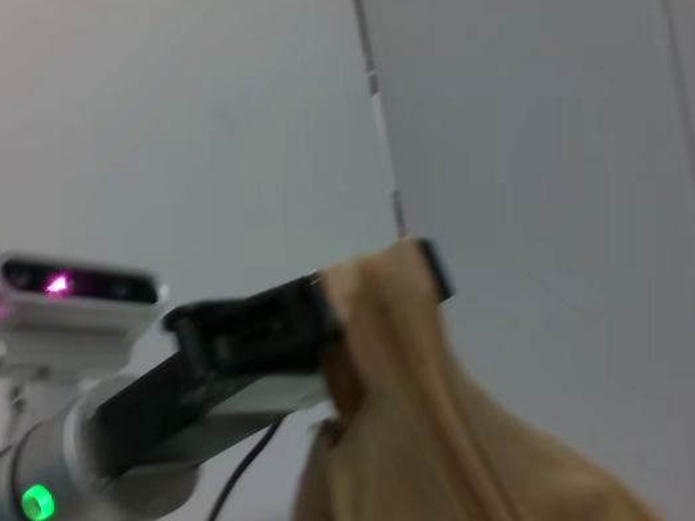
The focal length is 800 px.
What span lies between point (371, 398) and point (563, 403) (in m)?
0.520

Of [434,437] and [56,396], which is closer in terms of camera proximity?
[434,437]

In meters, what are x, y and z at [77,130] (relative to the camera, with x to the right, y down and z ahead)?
(-0.250, -0.121, 0.739)

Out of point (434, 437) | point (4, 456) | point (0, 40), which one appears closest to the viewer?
point (434, 437)

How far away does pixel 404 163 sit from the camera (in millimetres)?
824

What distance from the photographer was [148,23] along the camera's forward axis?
2.478 ft

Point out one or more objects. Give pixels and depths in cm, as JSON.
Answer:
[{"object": "bag", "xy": [435, 459], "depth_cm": 21.0}]

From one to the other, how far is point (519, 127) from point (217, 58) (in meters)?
0.301

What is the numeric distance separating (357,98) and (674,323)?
387mm

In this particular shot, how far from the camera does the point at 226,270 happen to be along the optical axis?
0.788 meters

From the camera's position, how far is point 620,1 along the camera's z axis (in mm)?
571

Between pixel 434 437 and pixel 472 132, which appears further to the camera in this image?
pixel 472 132

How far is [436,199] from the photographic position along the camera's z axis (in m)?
0.794

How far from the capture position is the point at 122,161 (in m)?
0.753

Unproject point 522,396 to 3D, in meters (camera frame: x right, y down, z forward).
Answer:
(0.161, 0.125, 0.744)

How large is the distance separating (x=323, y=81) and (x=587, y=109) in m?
0.292

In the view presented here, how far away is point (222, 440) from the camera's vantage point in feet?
0.975

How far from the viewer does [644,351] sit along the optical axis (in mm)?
624
